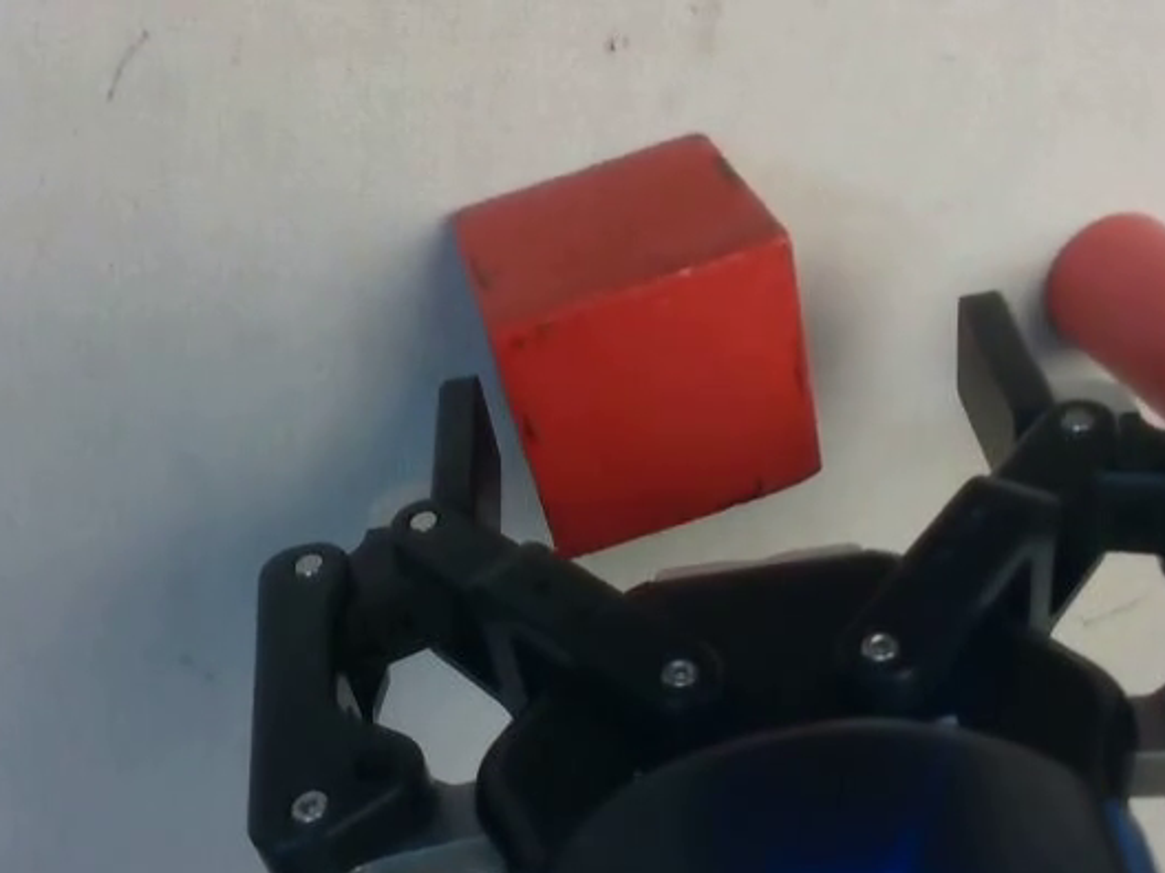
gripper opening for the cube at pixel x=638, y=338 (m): 0.049
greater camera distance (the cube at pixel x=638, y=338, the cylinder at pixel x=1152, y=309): cylinder
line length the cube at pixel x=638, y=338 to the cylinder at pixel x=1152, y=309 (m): 0.105
